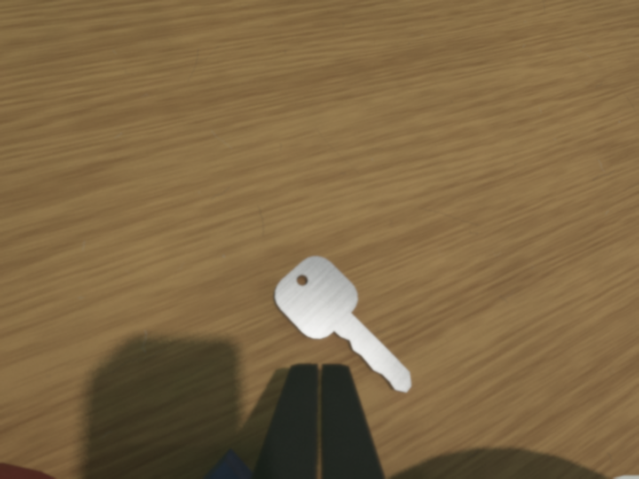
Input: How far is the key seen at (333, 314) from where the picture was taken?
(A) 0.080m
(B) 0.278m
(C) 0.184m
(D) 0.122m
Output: (D)
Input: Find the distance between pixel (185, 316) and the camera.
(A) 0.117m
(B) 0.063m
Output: (A)
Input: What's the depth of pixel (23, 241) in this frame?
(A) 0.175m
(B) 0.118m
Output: (B)
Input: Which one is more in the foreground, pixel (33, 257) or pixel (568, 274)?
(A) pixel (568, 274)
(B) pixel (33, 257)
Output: (B)
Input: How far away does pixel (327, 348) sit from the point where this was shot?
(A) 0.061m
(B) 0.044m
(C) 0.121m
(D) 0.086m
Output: (C)
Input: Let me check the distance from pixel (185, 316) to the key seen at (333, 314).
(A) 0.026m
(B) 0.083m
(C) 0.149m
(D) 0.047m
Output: (D)
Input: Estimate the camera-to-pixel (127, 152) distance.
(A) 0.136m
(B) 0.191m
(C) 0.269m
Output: (A)
